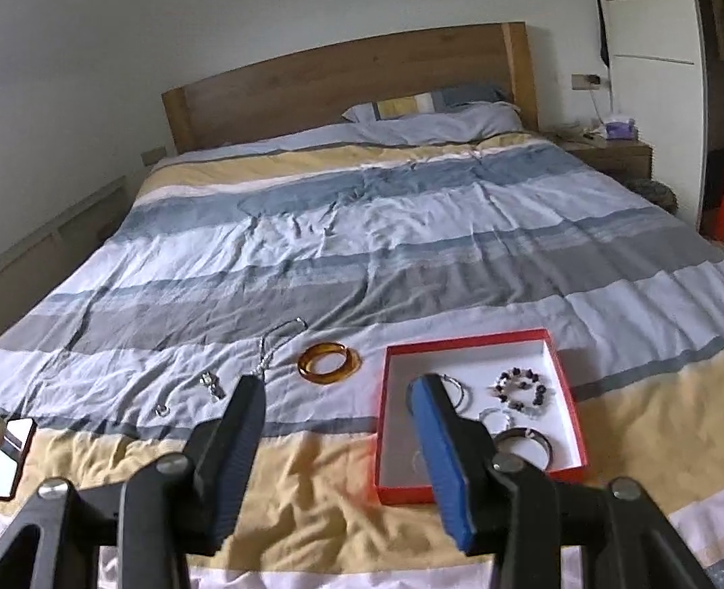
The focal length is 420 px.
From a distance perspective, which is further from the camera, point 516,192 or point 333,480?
point 516,192

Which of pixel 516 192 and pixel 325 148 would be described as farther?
pixel 325 148

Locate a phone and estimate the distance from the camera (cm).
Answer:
(10, 457), 44.9 cm

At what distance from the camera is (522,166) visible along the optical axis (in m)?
1.17

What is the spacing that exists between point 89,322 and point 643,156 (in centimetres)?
218.7

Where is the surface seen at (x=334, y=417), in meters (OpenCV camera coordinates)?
(-0.032, 0.147, 0.481)

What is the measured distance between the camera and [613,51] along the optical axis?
61.51 inches

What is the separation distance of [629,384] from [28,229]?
2085mm

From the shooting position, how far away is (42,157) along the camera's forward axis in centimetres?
144.7

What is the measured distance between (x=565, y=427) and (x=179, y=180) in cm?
164.7

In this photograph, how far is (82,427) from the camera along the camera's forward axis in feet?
1.63

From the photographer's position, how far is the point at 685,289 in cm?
50.6

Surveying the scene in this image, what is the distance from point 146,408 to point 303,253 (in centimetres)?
47.4

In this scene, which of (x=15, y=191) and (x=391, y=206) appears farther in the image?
(x=15, y=191)

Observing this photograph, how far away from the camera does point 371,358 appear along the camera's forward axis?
1.847 ft

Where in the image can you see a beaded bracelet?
(523,382)

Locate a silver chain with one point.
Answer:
(271, 345)

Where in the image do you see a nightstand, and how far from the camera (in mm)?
(610, 156), 1563 mm

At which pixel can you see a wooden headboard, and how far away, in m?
(346, 92), 1.796 m

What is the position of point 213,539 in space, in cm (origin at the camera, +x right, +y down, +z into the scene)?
(-2.7, 4.7, 6.5)

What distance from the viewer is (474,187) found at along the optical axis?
1077 millimetres

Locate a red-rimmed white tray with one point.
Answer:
(576, 430)

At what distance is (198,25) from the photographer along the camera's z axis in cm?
165.6
